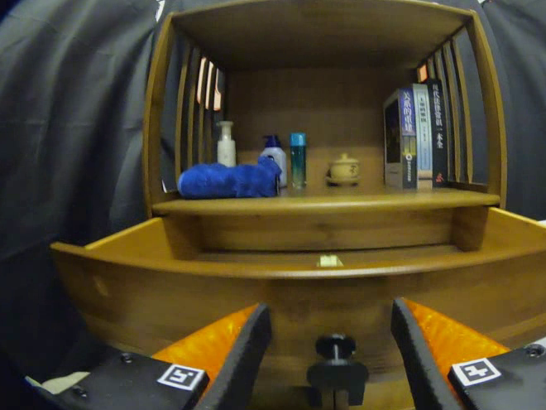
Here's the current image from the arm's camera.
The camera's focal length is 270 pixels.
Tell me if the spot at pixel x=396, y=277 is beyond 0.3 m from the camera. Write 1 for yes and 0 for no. 0
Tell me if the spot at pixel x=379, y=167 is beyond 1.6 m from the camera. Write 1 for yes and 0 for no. 0
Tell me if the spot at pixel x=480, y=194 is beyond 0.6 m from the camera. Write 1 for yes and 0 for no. 0
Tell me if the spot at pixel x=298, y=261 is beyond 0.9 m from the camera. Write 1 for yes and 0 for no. 0
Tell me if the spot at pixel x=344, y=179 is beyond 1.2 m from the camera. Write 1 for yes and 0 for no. 0
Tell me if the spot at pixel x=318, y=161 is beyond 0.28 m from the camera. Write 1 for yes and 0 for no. 1
